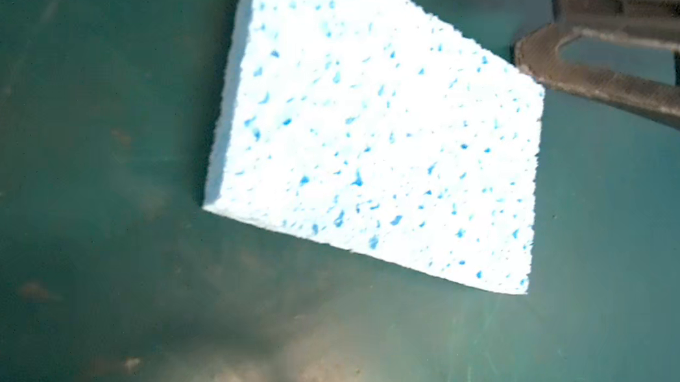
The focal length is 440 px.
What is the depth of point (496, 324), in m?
0.17
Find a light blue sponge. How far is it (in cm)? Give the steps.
Position in the image: (377, 132)
Endpoints: (352, 250), (420, 7)
Size in the image = sqrt((420 - 352)^2 + (250 - 7)^2) = 252 px
True size: about 7.5 cm
Distance = focal length * true size / size in the image = 440 * 7.5 / 252 = 13.1 cm
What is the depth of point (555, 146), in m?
0.19
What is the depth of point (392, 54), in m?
0.13
